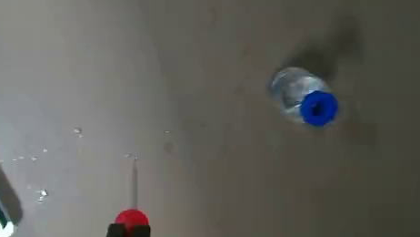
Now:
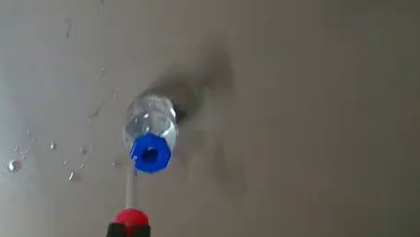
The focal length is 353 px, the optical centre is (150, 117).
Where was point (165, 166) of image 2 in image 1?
[331, 118]
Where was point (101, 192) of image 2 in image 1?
[245, 164]
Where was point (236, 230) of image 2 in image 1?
[373, 188]
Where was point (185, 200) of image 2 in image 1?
[323, 163]
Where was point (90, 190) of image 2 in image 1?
[235, 164]
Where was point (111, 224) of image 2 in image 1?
on the gripper
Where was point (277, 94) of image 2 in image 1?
[405, 52]
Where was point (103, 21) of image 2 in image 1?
[243, 8]
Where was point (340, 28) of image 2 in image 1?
out of view
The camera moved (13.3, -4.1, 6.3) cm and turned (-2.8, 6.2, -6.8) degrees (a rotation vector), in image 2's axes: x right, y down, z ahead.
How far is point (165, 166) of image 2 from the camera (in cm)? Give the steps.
In image 1: (331, 118)
Lens distortion: small
Without the rotation = (331, 118) rotated by (2.8, -6.2, 6.8) degrees = (285, 119)
Shift in x = 285 - 165 = 120 px
Pixels from centre = 285 - 150 = 135 px
Depth = (focal length * move right - pixels from centre * move ahead) / shift = (353 * 13.3 - 135 * 6.3) / 120 = (4694.9 - 850.5) / 120 = 3844.4 / 120 = 32.0 cm
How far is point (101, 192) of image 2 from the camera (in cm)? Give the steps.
In image 1: (245, 164)
Lens distortion: small
Without the rotation = (245, 164) rotated by (2.8, -6.2, 6.8) degrees = (200, 154)
Shift in x = 200 - 101 = 99 px
Pixels from centre = 200 - 150 = 50 px
Depth = (focal length * move right - pixels from centre * move ahead) / shift = (353 * 13.3 - 50 * 6.3) / 99 = (4694.9 - 315) / 99 = 4379.9 / 99 = 44.2 cm
